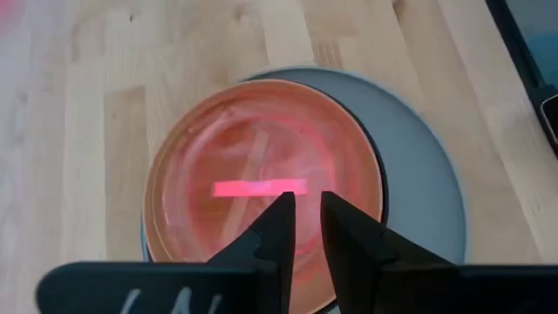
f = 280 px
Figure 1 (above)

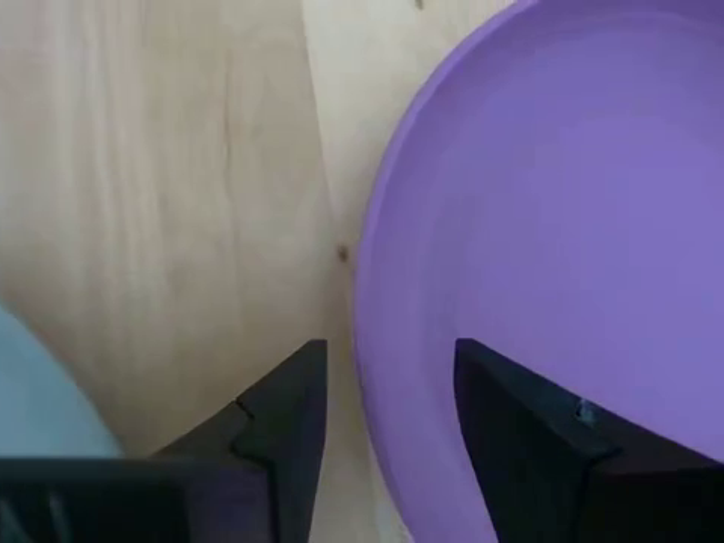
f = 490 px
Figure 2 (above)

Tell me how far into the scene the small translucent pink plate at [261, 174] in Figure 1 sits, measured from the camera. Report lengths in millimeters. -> 223 millimetres
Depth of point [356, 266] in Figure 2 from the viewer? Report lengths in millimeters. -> 134 millimetres
